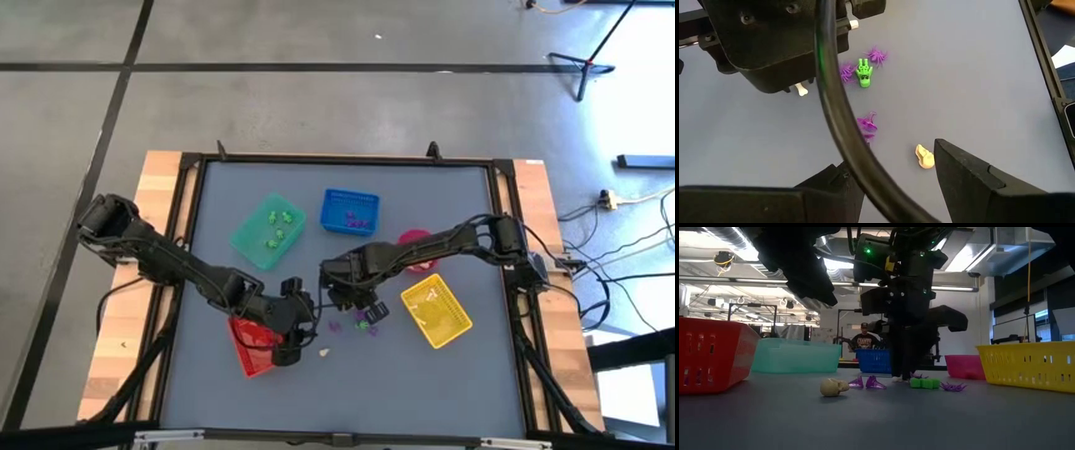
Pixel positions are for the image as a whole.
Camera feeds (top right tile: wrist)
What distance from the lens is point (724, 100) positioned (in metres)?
0.208

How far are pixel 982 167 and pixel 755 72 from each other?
10.0cm

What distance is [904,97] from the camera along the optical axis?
9.10 inches

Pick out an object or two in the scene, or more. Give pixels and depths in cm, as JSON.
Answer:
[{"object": "pale skull", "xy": [924, 156], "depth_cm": 19.6}]

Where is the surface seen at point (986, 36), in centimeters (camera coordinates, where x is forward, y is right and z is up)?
(28.5, 15.5, 11.0)

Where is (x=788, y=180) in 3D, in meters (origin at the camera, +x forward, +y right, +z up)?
(0.185, -0.084, -0.062)

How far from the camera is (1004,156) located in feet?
0.708

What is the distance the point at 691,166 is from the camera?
0.180 metres

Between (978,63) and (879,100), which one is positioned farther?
(978,63)

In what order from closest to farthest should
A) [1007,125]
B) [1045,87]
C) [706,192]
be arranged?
[706,192]
[1007,125]
[1045,87]

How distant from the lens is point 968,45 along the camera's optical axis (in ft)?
0.899

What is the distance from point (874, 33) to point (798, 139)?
0.540ft

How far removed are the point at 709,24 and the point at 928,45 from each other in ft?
0.740

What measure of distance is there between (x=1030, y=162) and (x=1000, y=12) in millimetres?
231

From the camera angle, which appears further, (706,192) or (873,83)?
(873,83)

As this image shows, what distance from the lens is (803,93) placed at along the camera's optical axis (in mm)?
219

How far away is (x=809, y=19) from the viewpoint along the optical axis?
0.310ft

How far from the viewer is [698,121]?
19.7cm
